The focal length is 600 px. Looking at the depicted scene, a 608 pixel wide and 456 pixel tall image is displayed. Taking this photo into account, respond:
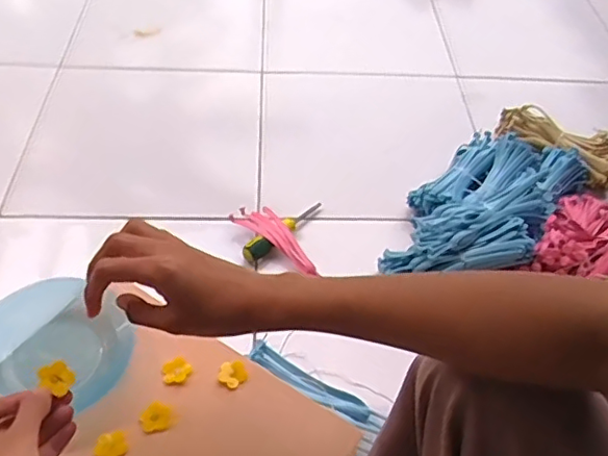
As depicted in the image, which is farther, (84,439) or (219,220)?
(219,220)

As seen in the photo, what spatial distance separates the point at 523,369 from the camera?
1.117 feet

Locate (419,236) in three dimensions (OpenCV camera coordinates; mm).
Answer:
(159, 12, 835)

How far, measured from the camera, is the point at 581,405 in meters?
0.336

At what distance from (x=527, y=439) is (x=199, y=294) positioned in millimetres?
218

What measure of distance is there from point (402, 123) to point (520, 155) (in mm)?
306

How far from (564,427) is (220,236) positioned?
0.637m

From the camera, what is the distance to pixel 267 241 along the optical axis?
86.7 centimetres

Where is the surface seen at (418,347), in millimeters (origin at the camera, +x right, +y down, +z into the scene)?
(70, 73, 369)

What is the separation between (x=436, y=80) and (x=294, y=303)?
2.785 feet

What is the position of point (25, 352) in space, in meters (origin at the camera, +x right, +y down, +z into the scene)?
(-0.229, 0.102, 0.495)

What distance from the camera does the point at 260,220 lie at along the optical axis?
0.888 metres

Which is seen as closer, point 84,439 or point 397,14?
point 84,439

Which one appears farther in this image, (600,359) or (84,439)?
(84,439)

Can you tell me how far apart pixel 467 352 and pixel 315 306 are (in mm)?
98

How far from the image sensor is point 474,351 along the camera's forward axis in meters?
0.351

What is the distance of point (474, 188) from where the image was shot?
91.2 cm

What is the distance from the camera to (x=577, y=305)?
0.326 meters

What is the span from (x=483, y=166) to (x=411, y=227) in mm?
176

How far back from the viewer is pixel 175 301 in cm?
39.8

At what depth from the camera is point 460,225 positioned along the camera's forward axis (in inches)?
32.47

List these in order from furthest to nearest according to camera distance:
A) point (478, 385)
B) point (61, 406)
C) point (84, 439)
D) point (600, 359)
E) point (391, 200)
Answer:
point (391, 200) → point (84, 439) → point (61, 406) → point (478, 385) → point (600, 359)

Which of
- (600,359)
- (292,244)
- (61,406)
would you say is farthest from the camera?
(292,244)
